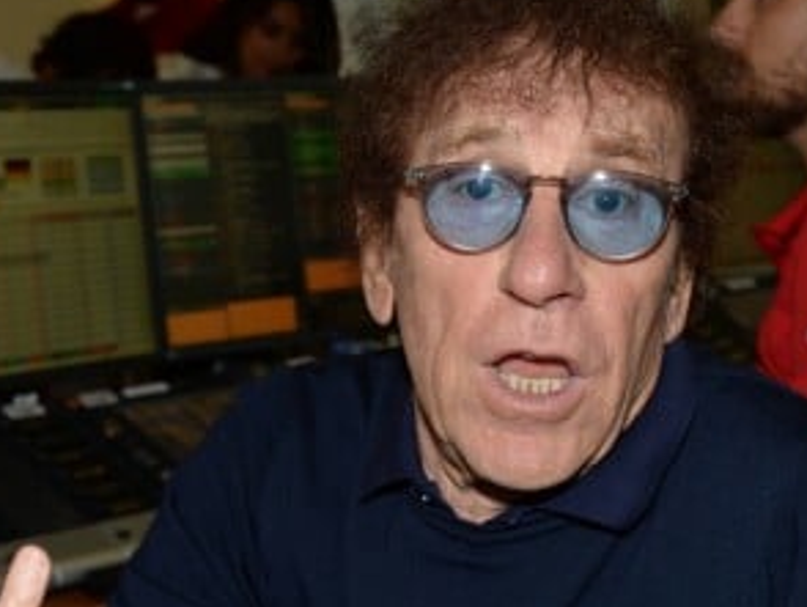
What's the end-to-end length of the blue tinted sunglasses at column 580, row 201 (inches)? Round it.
It's about 6in long.

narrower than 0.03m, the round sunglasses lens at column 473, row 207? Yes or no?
No.

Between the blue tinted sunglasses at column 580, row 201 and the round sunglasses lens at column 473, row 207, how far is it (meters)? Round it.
0.06m

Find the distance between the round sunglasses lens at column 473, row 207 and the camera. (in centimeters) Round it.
Approximately 161cm.

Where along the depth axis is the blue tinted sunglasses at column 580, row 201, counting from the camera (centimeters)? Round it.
Roughly 160cm.

